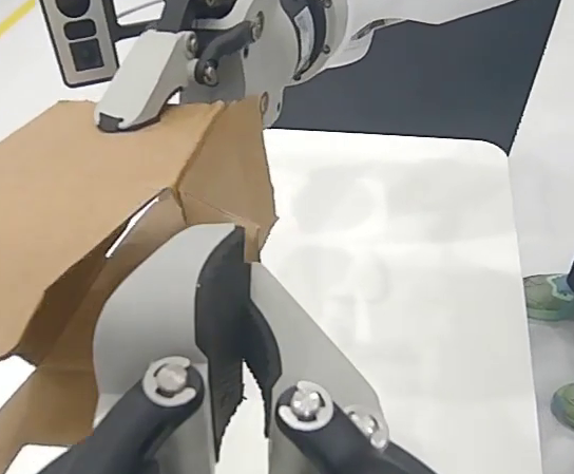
Tell me the distance between the surface at (282, 372) and the surface at (466, 174). Give it in centimetres. Roughly is fine.

49 cm

How far is the surface at (463, 326) from me, looking through this camera? Give it in centimetres. Roughly is fine.

42 cm

Is the surface at (301, 287) at less than 60 cm from the camera? True or false?

True

Checking: how far is the surface at (282, 372) from my camera right now? Give it in centimetres. Roughly is fine.

10 cm

